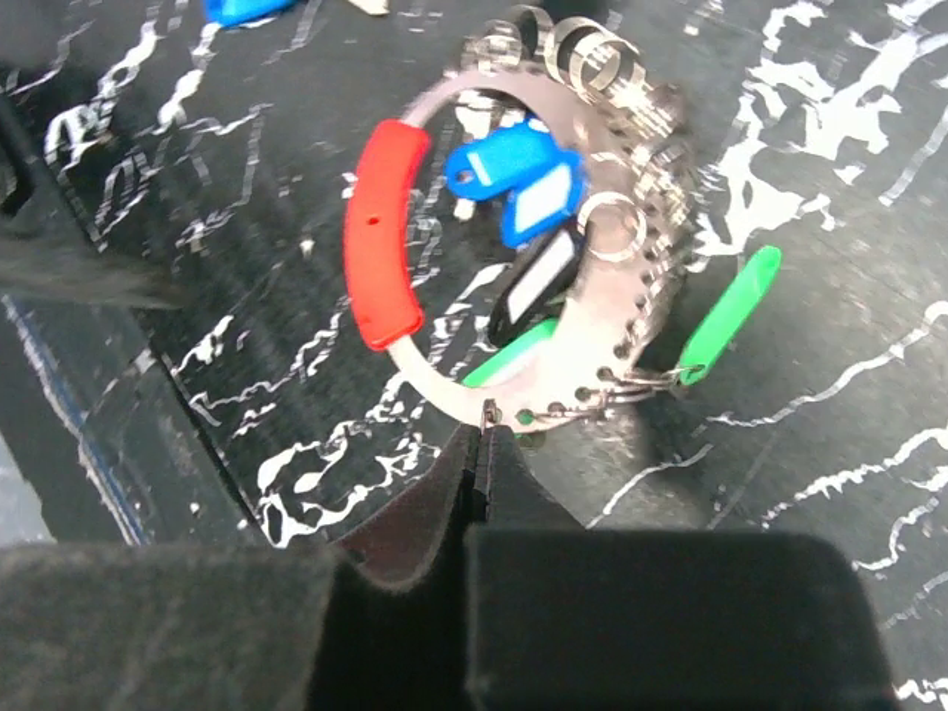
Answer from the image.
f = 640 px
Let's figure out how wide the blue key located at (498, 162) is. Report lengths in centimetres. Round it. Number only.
2
